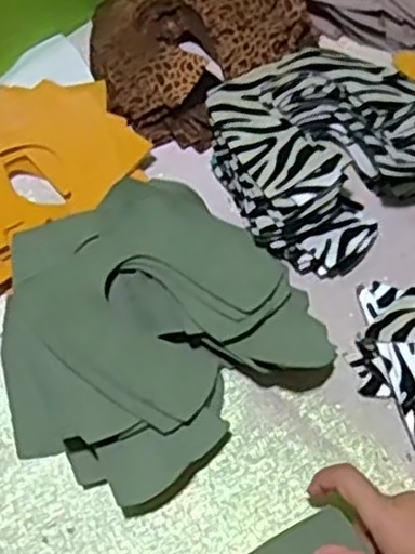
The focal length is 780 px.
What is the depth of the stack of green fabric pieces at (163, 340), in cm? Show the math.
Opposite edges: (17, 455), (278, 259)
True size ~ 23.3 cm
Size in pixels = sqrt((278 - 17)**2 + (455 - 259)**2) = 326 px
Depth = focal length * true size / size in pixels = 780 * 23.3 / 326 = 55.7 cm
